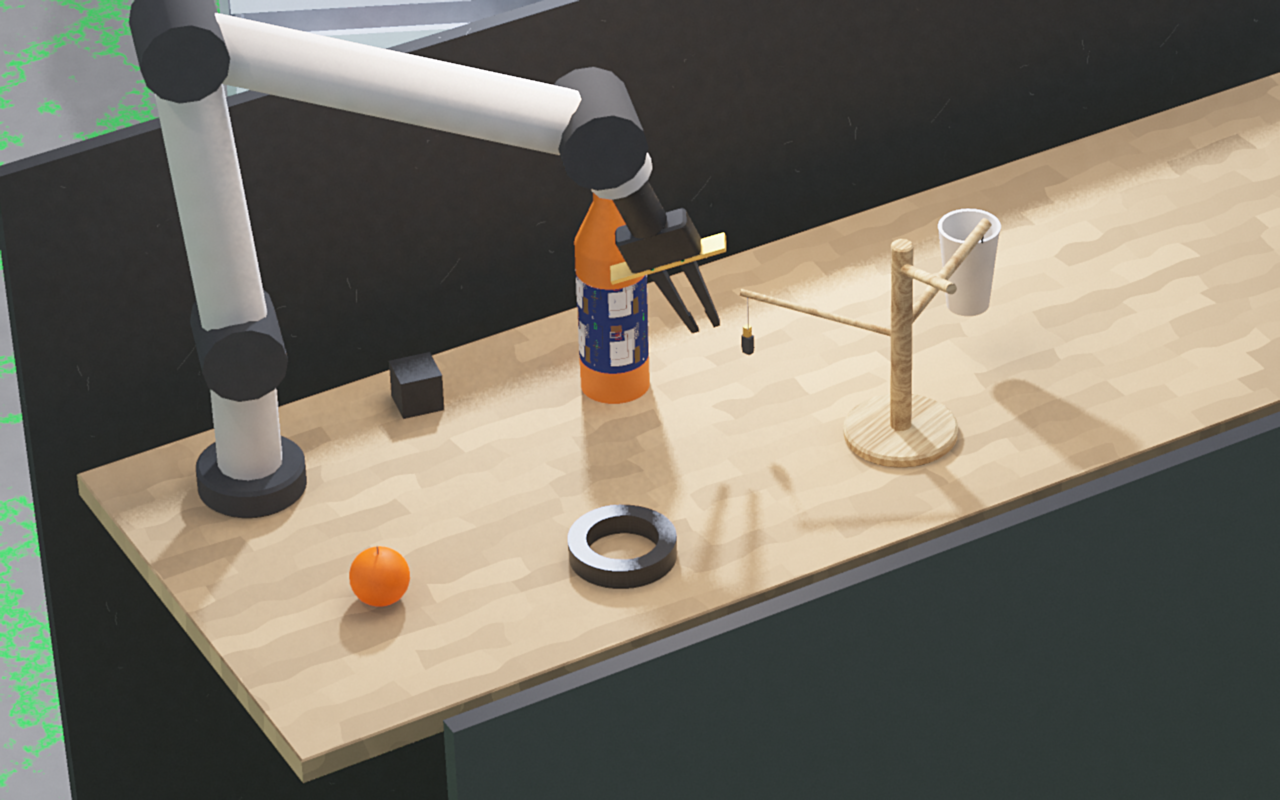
[request] Tell me the distance from the viewpoint to the block near (416, 385). Give it in meters. Tell me briefly.
[reply] Depth: 4.89 metres.
[request] How long would a straight line from the block near (416, 385) to the plug near (747, 340) be (meters)? Tell me briefly.
[reply] Looks like 0.36 metres.
[request] What's the distance to the spot at (918, 420) from the camera position (meters)? Tell me briefly.
[reply] Approximately 4.86 metres.
